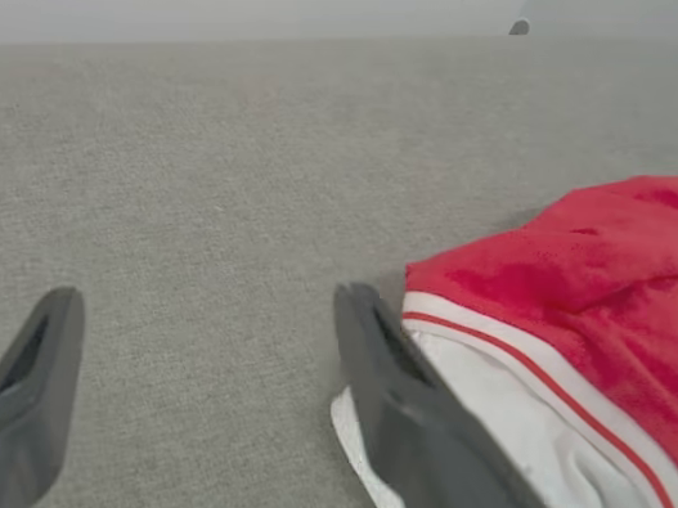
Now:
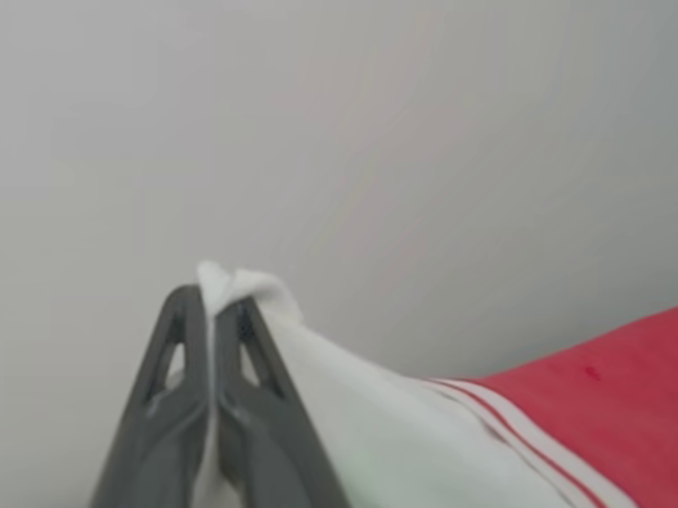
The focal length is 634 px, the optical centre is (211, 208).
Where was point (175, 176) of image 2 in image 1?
out of view
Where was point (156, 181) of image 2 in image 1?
out of view
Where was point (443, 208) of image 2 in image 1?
out of view
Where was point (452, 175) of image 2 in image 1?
out of view
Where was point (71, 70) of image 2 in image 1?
out of view
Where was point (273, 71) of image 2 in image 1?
out of view
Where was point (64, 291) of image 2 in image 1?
out of view
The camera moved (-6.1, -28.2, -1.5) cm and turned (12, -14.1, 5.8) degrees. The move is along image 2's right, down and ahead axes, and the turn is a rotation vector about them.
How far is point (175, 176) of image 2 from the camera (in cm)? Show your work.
Same point in image 1: out of view, so can't triangulate
Estimated depth ≈ 42.8 cm
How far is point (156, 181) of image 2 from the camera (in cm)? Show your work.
Same point in image 1: out of view, so can't triangulate
Estimated depth ≈ 42.7 cm
